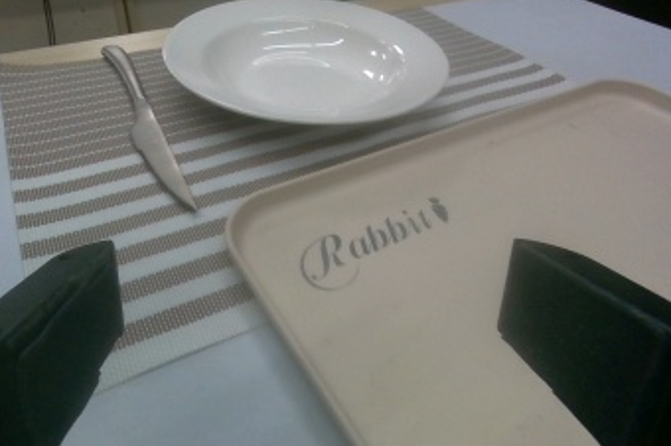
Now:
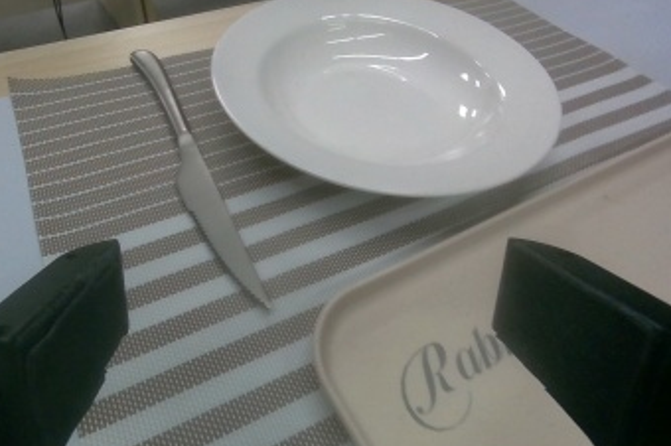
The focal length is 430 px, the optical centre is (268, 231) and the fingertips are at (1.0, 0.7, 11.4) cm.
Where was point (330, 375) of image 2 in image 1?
[241, 254]
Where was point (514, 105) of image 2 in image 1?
[410, 64]
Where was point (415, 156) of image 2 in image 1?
[330, 110]
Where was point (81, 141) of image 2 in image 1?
[54, 107]
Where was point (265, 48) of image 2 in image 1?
[210, 37]
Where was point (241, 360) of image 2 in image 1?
[169, 246]
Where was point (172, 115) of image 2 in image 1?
[131, 88]
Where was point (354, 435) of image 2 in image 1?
[261, 298]
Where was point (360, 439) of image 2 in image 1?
[266, 301]
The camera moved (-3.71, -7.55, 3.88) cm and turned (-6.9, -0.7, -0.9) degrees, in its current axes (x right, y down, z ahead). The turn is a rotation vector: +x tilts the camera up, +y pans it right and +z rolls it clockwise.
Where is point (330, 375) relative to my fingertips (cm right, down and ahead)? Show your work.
Same point in image 1: (241, 254)
Lens distortion: small
Corrected for the turn = (241, 254) rotated by (6.9, 0.7, 0.9) degrees = (246, 202)
Disparity in y = 202 - 375 = -173 px
Pixels from centre = 202 - 231 = -29 px
Depth = (focal length * move down - pixels from centre * move ahead) / disparity = (430 * (-7.55) - (-29) * 3.88) / (-173) = (-3246.5 - (-112.52)) / (-173) = -3133.98 / (-173) = 18.1 cm
Right of the camera = (x - centre x) * depth / focal length = (330 - 268) * 18.1 / 430 = 2.6 cm
Down from the camera = (y - centre y) * depth / focal length = (375 - 231) * 18.1 / 430 = 6.1 cm
From the fingertips = (right, down, depth) - fingertips = (2.6, 6.1, 18.1) - (1.0, 0.7, 11.4) = (1.6, 5.4, 6.7) cm
Is that point where the fingertips would close? no
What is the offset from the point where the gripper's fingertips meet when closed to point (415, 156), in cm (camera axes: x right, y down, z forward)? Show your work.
Same point in image 1: (330, 110)
Lens distortion: small
Corrected for the turn = (330, 110) rotated by (6.9, 0.7, 0.9) degrees = (341, 53)
Disparity in y = 53 - 156 = -103 px
Pixels from centre = 53 - 231 = -178 px
Depth = (focal length * move down - pixels from centre * move ahead) / disparity = (430 * (-7.55) - (-178) * 3.88) / (-103) = (-3246.5 - (-690.64)) / (-103) = -2555.86 / (-103) = 24.8 cm
Right of the camera = (x - centre x) * depth / focal length = (415 - 268) * 24.8 / 430 = 8.5 cm
Down from the camera = (y - centre y) * depth / focal length = (156 - 231) * 24.8 / 430 = -4.3 cm
From the fingertips = (right, down, depth) - fingertips = (8.5, -4.3, 24.8) - (1.0, 0.7, 11.4) = (7.5, -5.0, 13.4) cm
Is that point where the fingertips would close? no
